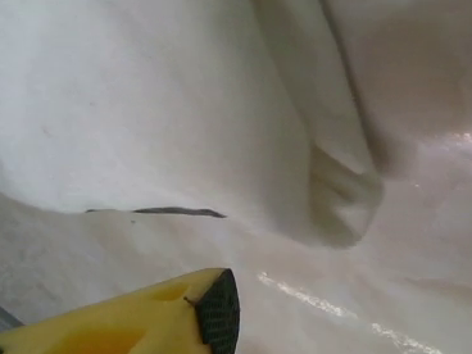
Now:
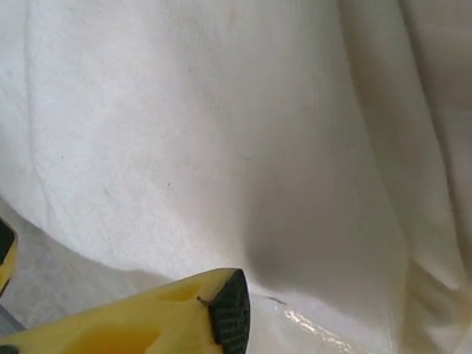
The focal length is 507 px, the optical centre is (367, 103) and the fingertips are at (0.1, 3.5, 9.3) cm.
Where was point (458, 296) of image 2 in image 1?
[365, 180]
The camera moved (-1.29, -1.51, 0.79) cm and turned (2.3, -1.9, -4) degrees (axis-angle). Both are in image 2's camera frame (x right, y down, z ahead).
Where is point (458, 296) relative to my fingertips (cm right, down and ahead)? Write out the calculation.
Match in image 1: (365, 180)
Lens distortion: small
Without the rotation = (365, 180) rotated by (-2.3, 1.9, 4) degrees = (376, 201)
Parallax in y = 201 − 296 = -95 px
Pixels from centre = 201 − 103 = 98 px
Depth = (focal length × move down − pixels from centre × move ahead) / parallax = (507 × (-1.51) − 98 × 0.79) / (-95) = (-765.57 − 77.42) / (-95) = -842.99 / (-95) = 8.9 cm
Right of the camera = (x − centre x) × depth / focal length = (458 − 367) × 8.9 / 507 = 1.6 cm
Down from the camera = (y − centre y) × depth / focal length = (296 − 103) × 8.9 / 507 = 3.4 cm
From the fingertips = (right, down, depth) − fingertips = (1.6, 3.4, 8.9) − (0.1, 3.5, 9.3) = (1.5, -0.1, -0.4) cm
Would the fingertips close on that exact spot? yes
